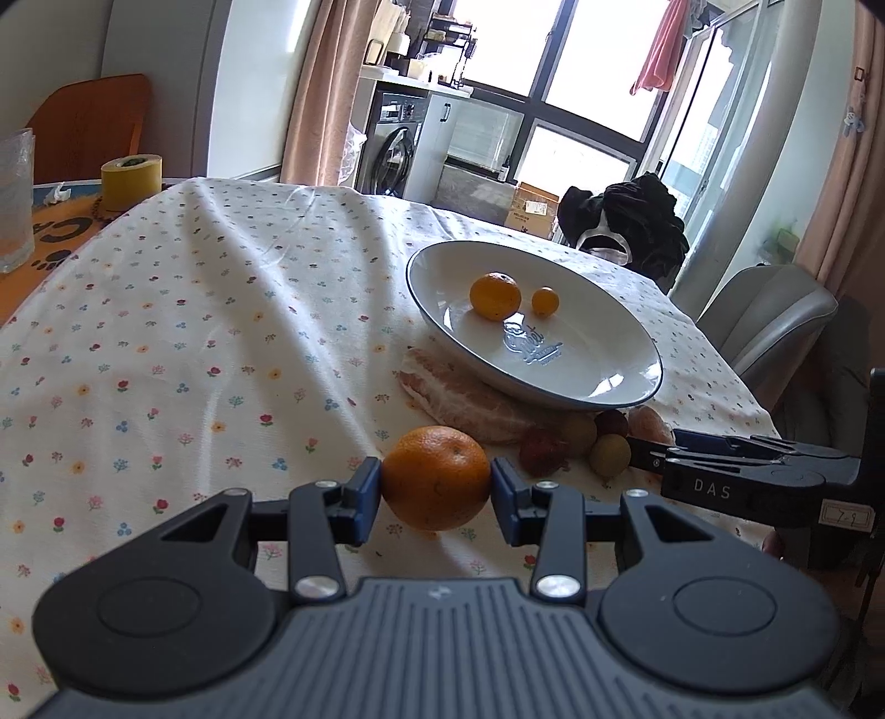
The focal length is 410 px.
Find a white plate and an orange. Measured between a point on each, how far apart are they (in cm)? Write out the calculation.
White plate: at (588, 355), depth ≈ 32.5 cm
Orange: at (437, 473), depth ≈ 12.8 cm
Difference in the image plane ≈ 13.2 cm
Depth difference = 32.5 - 12.8 = 19.7 cm
Total distance = √(difference in the image plane² + depth difference²) = √(13.2² + 19.7²) = 23.7 cm
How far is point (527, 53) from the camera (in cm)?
213.6
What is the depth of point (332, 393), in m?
0.214
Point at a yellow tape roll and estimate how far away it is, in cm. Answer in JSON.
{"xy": [133, 178], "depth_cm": 32.8}
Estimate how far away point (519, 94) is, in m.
2.302
